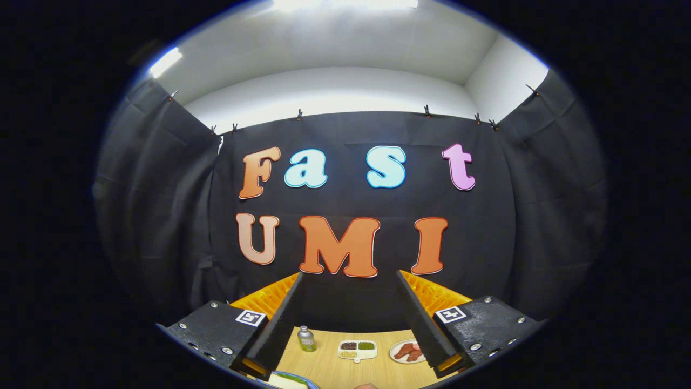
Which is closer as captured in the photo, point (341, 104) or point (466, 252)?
point (466, 252)

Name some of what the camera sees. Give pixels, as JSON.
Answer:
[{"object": "counter", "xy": [372, 367]}, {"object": "small bottle", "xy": [305, 339]}, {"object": "wooden worktop", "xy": [330, 367]}, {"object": "divided dish", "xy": [356, 350]}, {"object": "blue-rimmed plate", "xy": [310, 384]}]

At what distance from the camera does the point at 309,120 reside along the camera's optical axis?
891 millimetres

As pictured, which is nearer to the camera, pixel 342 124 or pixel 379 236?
pixel 379 236

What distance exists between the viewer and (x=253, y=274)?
830 millimetres

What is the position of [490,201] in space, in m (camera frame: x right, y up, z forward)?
(0.707, -0.002, 0.688)

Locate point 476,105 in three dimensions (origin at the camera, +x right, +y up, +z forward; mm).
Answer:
(1394, 1217, 1295)

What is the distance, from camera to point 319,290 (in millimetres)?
737

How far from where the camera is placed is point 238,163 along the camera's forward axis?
0.92 m

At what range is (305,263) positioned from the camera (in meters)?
0.76

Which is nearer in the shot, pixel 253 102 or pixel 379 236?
pixel 379 236

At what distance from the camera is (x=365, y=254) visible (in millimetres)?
726

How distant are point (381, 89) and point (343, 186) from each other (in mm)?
1252

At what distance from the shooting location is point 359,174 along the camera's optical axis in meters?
0.79

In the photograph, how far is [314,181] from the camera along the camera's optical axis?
81.1cm

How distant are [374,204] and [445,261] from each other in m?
0.45

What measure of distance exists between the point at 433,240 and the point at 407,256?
0.14 metres

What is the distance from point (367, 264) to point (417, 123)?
32.86 inches
